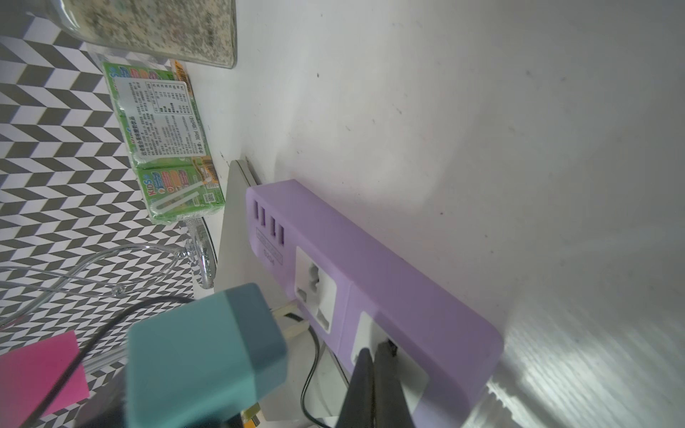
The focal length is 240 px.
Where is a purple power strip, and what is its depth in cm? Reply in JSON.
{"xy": [446, 339], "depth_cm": 8.0}
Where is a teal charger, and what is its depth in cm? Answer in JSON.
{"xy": [208, 352], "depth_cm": 8.7}
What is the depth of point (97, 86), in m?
0.318
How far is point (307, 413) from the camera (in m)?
0.201
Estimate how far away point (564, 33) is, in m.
0.061
